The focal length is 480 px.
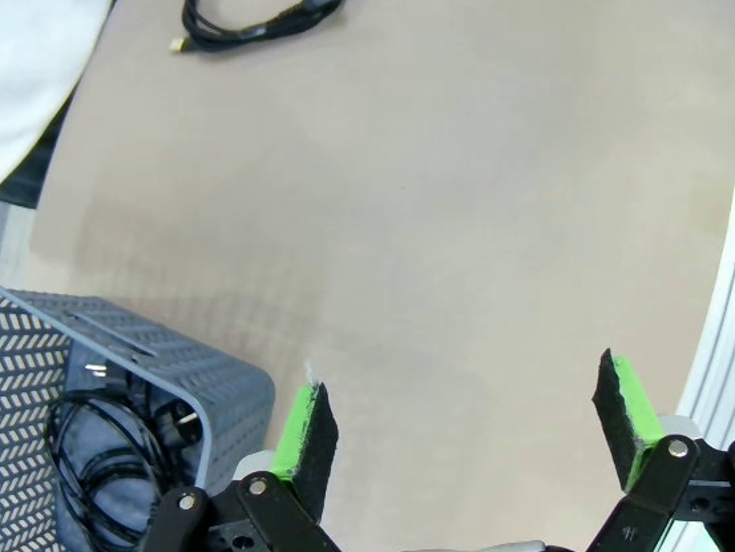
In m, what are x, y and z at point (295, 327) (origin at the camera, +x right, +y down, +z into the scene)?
(-0.053, 0.038, 0.354)

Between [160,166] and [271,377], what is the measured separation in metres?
0.198

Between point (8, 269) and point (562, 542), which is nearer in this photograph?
point (562, 542)

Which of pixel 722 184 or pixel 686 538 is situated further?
pixel 686 538

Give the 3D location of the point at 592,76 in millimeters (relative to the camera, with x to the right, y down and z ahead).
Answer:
(171, -154, 322)

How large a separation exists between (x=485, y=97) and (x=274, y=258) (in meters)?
0.198

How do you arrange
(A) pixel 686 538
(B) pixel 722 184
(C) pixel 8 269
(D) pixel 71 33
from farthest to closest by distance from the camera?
(C) pixel 8 269 > (A) pixel 686 538 > (D) pixel 71 33 > (B) pixel 722 184

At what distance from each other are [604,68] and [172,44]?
36.9cm

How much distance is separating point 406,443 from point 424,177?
0.637 ft

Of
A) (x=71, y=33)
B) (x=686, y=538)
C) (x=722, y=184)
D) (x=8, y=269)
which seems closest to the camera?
(x=722, y=184)

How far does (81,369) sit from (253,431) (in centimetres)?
19.3

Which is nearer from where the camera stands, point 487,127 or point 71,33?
point 487,127

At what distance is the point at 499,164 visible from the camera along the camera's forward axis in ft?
1.092

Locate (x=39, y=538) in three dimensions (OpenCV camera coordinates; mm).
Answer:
(-342, 267, 361)

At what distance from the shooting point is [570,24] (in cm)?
32.5

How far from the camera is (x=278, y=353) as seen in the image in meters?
0.356

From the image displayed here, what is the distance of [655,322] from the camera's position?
1.024 feet

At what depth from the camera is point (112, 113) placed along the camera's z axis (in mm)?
388

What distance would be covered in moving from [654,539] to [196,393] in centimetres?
22.9

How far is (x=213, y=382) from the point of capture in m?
0.284

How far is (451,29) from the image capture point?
0.340 metres

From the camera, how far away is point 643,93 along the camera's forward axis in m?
0.315

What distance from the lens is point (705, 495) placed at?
77mm
